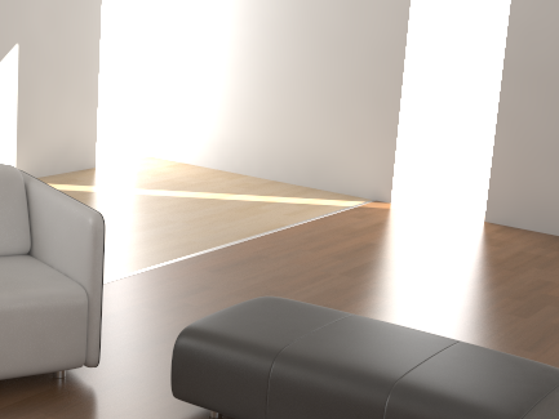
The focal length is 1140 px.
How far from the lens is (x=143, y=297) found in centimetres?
547

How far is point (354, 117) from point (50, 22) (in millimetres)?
2195

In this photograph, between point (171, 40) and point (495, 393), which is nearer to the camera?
point (495, 393)

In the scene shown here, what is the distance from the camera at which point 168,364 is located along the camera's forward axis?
4.62 meters

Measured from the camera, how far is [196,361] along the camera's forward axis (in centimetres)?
401

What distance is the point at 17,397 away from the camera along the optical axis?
417cm

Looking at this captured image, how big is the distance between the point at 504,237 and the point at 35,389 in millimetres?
3832

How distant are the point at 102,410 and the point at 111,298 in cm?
135

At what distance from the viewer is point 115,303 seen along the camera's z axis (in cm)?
535

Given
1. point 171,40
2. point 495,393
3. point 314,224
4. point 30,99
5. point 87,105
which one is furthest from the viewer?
point 171,40

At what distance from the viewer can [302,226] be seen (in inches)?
282

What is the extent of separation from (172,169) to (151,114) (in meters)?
0.63

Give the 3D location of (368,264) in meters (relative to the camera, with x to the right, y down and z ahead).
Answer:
(0.50, 0.31, 6.36)

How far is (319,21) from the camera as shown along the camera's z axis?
8.13 metres

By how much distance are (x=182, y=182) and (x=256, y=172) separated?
65 cm

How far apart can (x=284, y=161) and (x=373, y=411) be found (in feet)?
16.1

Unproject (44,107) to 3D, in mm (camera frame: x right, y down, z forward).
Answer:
(-1624, -704, 7930)

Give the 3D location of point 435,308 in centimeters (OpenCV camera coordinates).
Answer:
(77, 49, 564)

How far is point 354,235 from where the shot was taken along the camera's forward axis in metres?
7.02

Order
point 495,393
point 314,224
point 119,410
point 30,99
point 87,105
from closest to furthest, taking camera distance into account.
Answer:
point 495,393, point 119,410, point 314,224, point 30,99, point 87,105

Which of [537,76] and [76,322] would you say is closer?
[76,322]

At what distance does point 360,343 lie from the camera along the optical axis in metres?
3.97

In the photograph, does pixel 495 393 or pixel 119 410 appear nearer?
pixel 495 393
